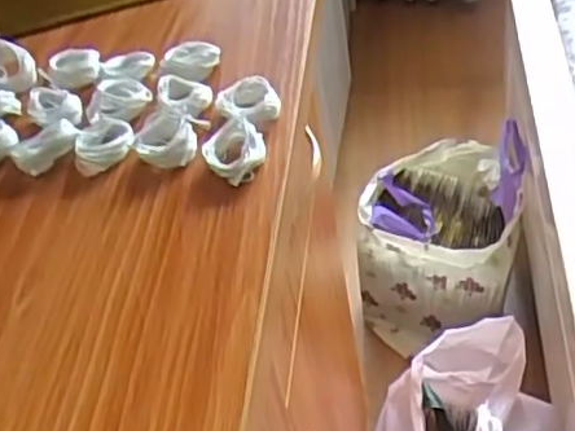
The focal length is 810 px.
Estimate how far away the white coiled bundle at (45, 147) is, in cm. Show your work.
Edges: (18, 169), (72, 123)
Real span ≈ 3.3 cm
Apparent span = √((72 - 18)² + (169 - 123)²) = 71 px
Depth = focal length · real span / apparent span = 810 · 3.3 / 71 = 37.6 cm
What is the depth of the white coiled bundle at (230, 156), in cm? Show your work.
Edges: (214, 174), (258, 130)
Real span ≈ 2.8 cm
Apparent span = √((258 - 214)² + (174 - 130)²) = 62 px
Depth = focal length · real span / apparent span = 810 · 2.8 / 62 = 36.6 cm
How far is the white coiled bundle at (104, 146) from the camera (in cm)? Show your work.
Edges: (75, 167), (129, 124)
Real span ≈ 3.3 cm
Apparent span = √((129 - 75)² + (167 - 124)²) = 69 px
Depth = focal length · real span / apparent span = 810 · 3.3 / 69 = 38.7 cm
